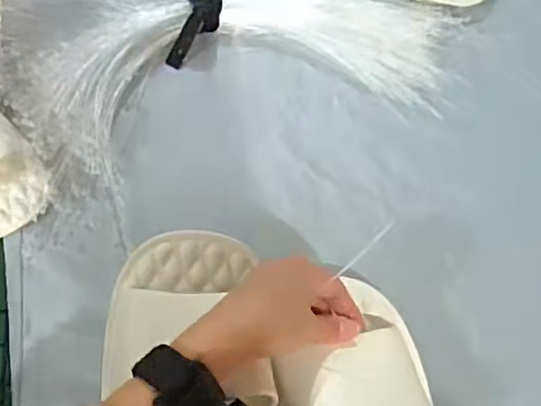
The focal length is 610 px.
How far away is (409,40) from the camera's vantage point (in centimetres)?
62.1

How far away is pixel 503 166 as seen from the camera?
568 mm

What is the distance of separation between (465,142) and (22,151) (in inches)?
15.18

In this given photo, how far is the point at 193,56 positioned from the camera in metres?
0.594

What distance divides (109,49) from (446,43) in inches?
12.79

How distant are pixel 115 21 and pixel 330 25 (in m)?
0.207

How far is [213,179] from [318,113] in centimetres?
12.2

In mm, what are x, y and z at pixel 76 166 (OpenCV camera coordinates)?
(-160, -29, 492)

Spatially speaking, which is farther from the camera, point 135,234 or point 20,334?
point 135,234

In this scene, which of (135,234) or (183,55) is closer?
(135,234)

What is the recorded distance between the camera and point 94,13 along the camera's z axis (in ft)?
1.906

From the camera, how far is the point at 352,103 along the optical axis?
587mm

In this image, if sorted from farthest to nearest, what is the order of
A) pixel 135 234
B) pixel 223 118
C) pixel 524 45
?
pixel 524 45 → pixel 223 118 → pixel 135 234

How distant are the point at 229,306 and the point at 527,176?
0.340 m

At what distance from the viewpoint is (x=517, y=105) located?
2.021 feet

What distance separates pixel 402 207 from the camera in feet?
1.769

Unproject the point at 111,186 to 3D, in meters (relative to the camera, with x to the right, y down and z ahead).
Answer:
(-0.133, -0.012, 0.498)

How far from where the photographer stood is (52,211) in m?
0.477

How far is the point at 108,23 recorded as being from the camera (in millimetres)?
575

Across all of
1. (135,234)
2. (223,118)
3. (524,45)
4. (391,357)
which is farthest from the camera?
(524,45)

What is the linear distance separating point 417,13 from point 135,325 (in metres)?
0.421

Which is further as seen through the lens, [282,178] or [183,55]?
[183,55]

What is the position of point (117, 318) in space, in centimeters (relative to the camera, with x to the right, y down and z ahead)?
(-11.1, 8.3, 42.4)
